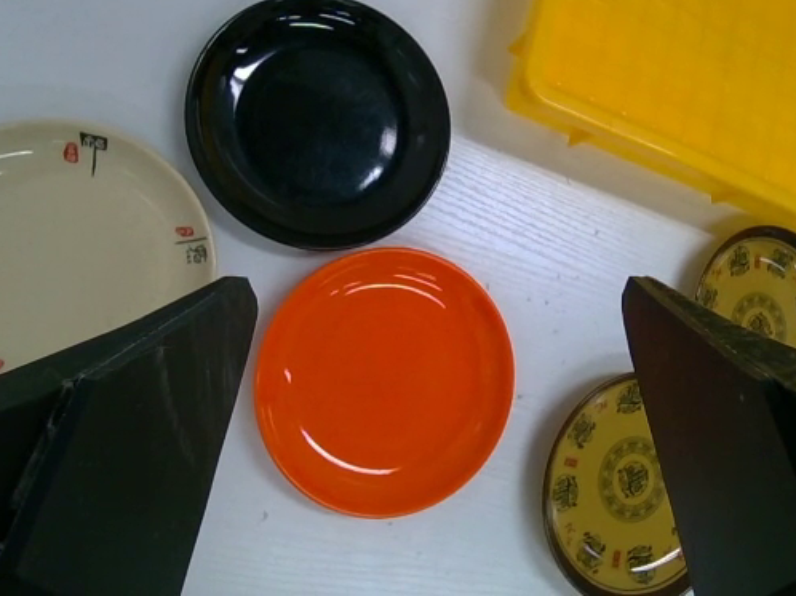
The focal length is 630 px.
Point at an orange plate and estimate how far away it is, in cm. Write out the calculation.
Pixel: (386, 363)
Opposite edges: (385, 250), (385, 516)
Span in the image = 516 − 250 = 266 px
True span ≈ 15.0 cm
Distance = focal length × true span / span in the image = 630 × 15.0 / 266 = 35.5 cm
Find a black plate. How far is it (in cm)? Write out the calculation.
Pixel: (318, 128)
Opposite edges: (199, 62), (436, 181)
Span in the image = √((436 − 199)² + (181 − 62)²) = 265 px
True span ≈ 14.6 cm
Distance = focal length × true span / span in the image = 630 × 14.6 / 265 = 34.7 cm
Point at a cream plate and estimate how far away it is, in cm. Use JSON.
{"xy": [77, 232], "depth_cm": 31.9}
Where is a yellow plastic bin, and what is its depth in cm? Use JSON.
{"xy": [731, 32], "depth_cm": 49.1}
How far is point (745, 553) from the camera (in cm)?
8.8
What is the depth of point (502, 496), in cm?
38.6
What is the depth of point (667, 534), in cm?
42.0
